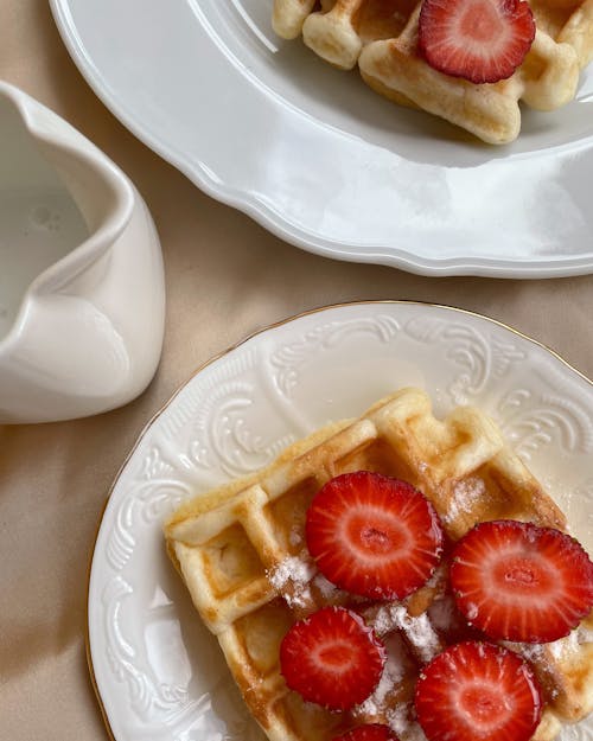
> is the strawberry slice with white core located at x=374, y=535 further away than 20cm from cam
yes
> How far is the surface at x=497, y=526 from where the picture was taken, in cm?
39
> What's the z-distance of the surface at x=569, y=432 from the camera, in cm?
42
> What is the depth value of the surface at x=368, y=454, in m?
0.41
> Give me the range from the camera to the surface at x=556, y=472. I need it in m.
0.42
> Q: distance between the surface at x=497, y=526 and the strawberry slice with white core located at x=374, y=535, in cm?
3
